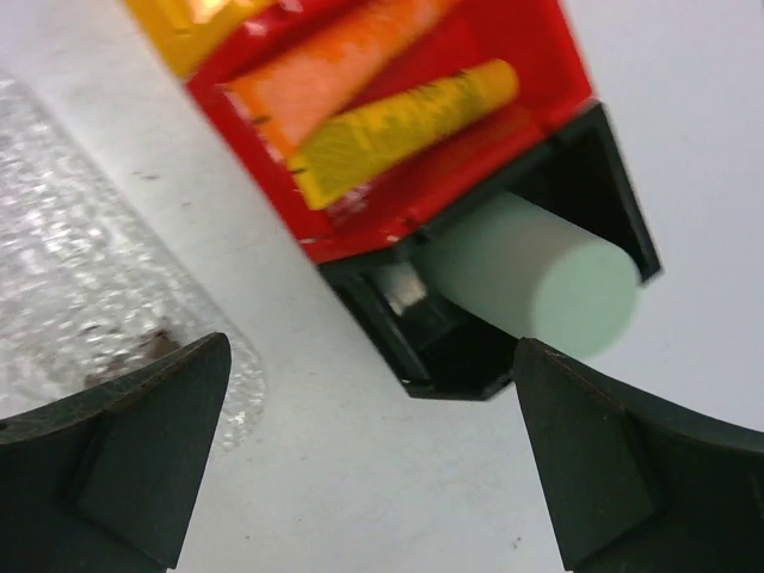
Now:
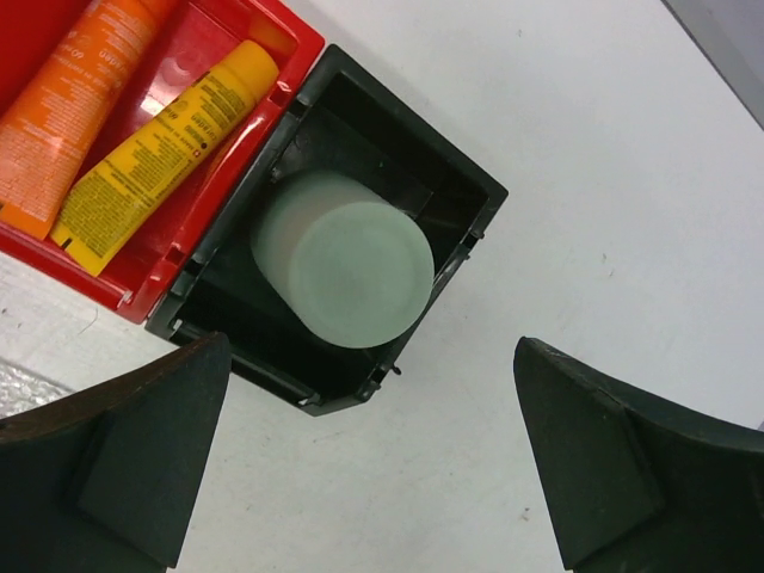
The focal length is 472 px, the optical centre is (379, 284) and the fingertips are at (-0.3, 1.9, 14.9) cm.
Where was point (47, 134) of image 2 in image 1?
[332, 73]
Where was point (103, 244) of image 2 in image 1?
[330, 184]
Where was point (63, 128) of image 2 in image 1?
[347, 73]
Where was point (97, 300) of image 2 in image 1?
[288, 227]
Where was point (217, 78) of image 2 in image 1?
[473, 82]
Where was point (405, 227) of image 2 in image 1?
[626, 265]
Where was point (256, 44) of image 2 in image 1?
[510, 67]
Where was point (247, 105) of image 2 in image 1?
[482, 114]
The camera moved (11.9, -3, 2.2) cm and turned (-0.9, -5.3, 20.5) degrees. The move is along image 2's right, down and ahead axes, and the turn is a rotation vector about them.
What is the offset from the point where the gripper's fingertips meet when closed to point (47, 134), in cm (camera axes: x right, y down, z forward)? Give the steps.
Match in image 1: (332, 73)
Lens distortion: small
Corrected for the turn = (332, 73) rotated by (0.9, 5.3, -20.5) degrees = (303, 89)
Shift in x = 303 - 47 = 256 px
Pixels from centre = 303 - 379 = -76 px
Depth = (focal length * move right - pixels from centre * move ahead) / shift = (472 * 11.9 - (-76) * 2.2) / 256 = (5616.8 - (-167.2)) / 256 = 5784 / 256 = 22.6 cm
Right of the camera ≈ -16.2 cm
Down from the camera ≈ -7.3 cm
From the fingertips = (right, down, depth) - fingertips = (-16.2, -7.3, 22.6) - (-0.3, 1.9, 14.9) = (-15.9, -9.2, 7.7) cm
Between the fingers? no
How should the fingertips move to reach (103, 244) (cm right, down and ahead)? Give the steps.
Match in image 1: (330, 184)
Lens distortion: small
Corrected for the turn = (330, 184) rotated by (0.9, 5.3, -20.5) degrees = (340, 193)
Shift in x = 340 - 103 = 237 px
Pixels from centre = 340 - 379 = -39 px
Depth = (focal length * move right - pixels from centre * move ahead) / shift = (472 * 11.9 - (-39) * 2.2) / 237 = (5616.8 - (-85.8)) / 237 = 5702.6 / 237 = 24.1 cm
Right of the camera ≈ -14.3 cm
Down from the camera ≈ -2.1 cm
From the fingertips = (right, down, depth) - fingertips = (-14.3, -2.1, 24.1) - (-0.3, 1.9, 14.9) = (-14.0, -4.0, 9.2) cm
Between the fingers? no
